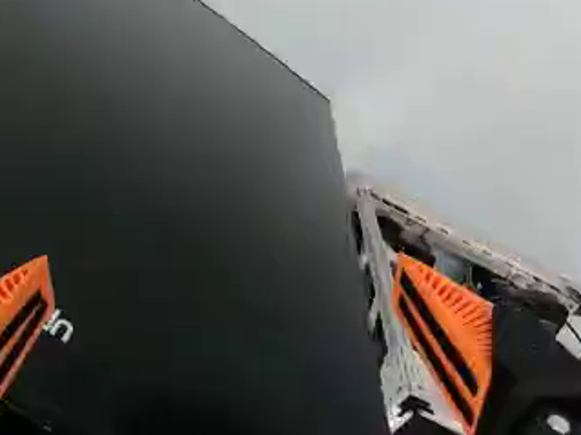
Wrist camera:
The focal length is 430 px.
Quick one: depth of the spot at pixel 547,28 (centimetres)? ~78.8cm
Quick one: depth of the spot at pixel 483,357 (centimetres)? ~13.6cm
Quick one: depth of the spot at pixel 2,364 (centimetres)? ~13.7cm
